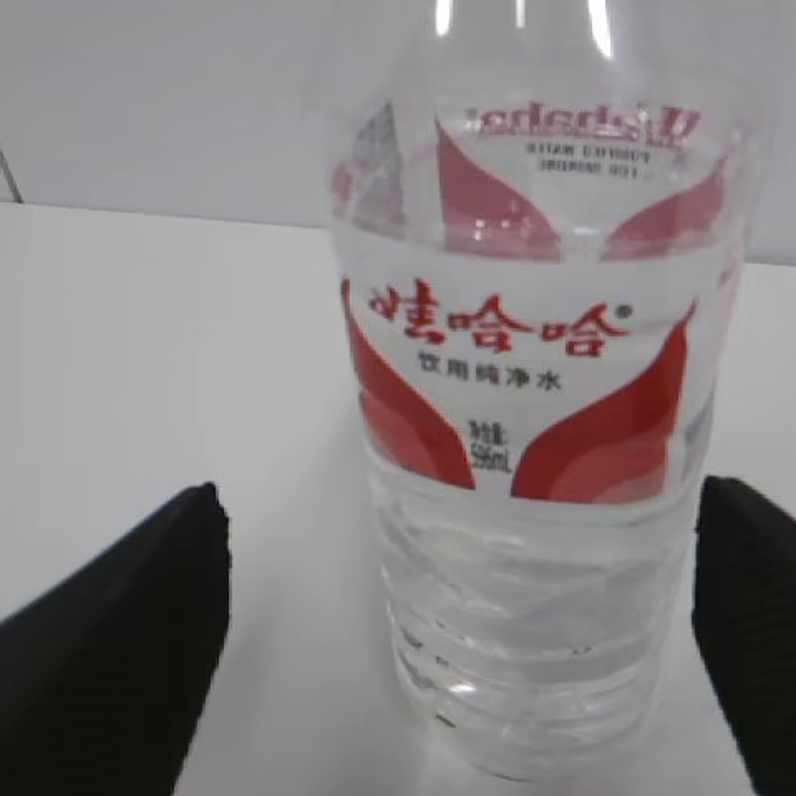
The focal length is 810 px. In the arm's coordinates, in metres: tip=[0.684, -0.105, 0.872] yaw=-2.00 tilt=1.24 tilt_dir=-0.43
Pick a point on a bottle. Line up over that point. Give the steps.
Bottle: at (536, 498)
Spot straight below the gripper: (453, 787)
Error right in the picture ≈ 0.012 m
Error up in the picture ≈ 0.009 m
Picture right, in the arm's axes = (cos(yaw), sin(yaw)) = (cos(-2.00), sin(-2.00)) = (-0.416, -0.909)
Picture up, in the arm's axes = (-sin(yaw), cos(yaw)) = (0.909, -0.416)
Move = error right × picture right + error up × picture up = 0.012 × (-0.416, -0.909) + 0.009 × (0.909, -0.416) = (0.003, -0.015) m
Target = tip + move = (0.684, -0.105) + (0.003, -0.015) = (0.687, -0.120) m
Distance to move = √(0.003² + (-0.015)²) = 0.015 m
Lined up already (within 0.02 m)? 0.015 < 0.02, so yes
